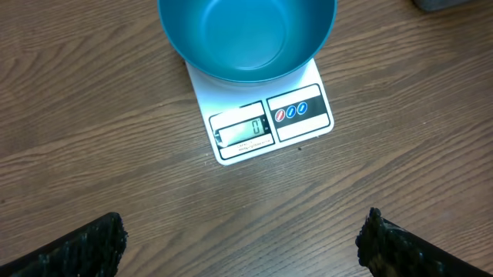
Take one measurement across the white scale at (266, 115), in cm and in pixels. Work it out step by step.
Real span ≈ 15.1 cm
Opposite edges: (202, 116), (321, 80)
Span in pixels = √((321 - 202)² + (116 - 80)²) = 124 px
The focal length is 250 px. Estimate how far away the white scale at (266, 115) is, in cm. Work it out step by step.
Depth = focal length · real span / span in pixels = 250 · 15.1 / 124 = 30.4 cm
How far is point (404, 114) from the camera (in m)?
0.33
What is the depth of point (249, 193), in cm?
31.2
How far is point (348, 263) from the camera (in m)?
0.31
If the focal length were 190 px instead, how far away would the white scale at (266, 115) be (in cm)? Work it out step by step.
Depth = focal length · real span / span in pixels = 190 · 15.1 / 124 = 23.1 cm
